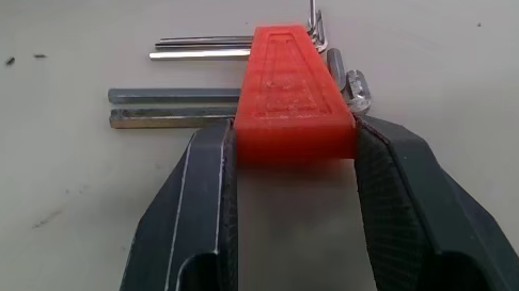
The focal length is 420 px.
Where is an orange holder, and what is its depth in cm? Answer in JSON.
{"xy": [293, 96], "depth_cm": 10.0}
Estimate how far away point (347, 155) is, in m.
0.092
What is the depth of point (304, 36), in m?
0.120
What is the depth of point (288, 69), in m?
0.108
